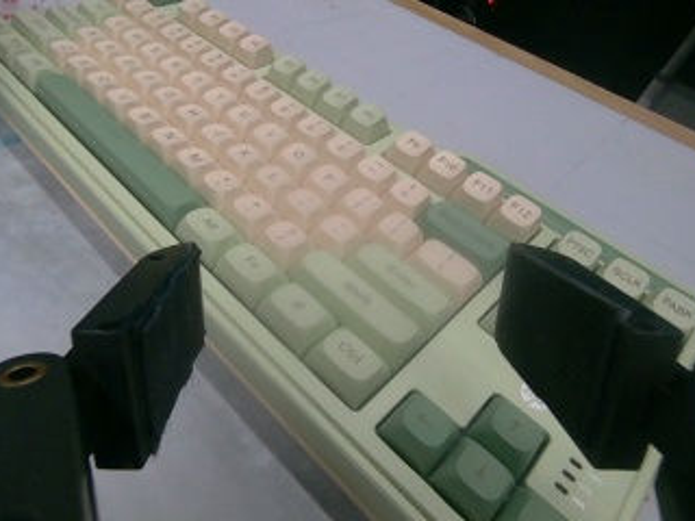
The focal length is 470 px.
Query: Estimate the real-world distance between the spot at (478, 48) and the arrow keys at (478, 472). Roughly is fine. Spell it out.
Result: forty centimetres
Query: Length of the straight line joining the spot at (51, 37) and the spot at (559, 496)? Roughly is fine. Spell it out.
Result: thirty centimetres
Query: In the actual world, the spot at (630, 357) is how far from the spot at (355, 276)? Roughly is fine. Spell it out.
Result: ten centimetres
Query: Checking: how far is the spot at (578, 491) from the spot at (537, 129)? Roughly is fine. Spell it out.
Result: twenty-seven centimetres
